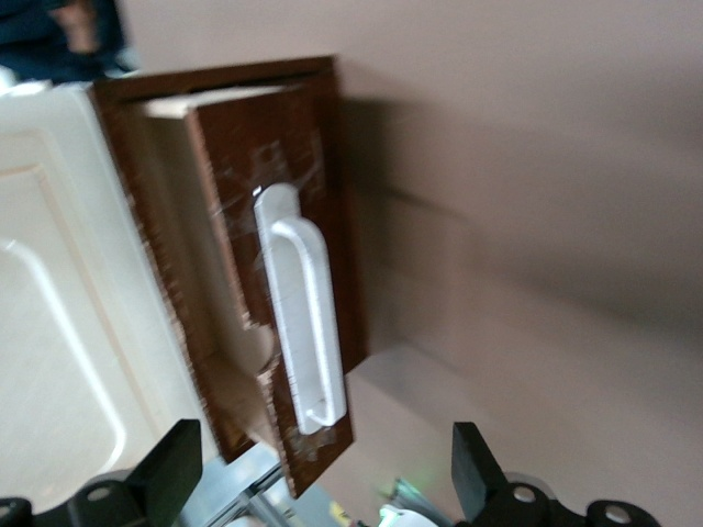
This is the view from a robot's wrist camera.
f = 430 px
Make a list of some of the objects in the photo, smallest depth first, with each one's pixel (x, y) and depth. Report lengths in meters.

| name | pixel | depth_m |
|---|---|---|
| white cabinet door | [93, 372] | 0.330 |
| brown wooden drawer box | [321, 453] | 0.390 |

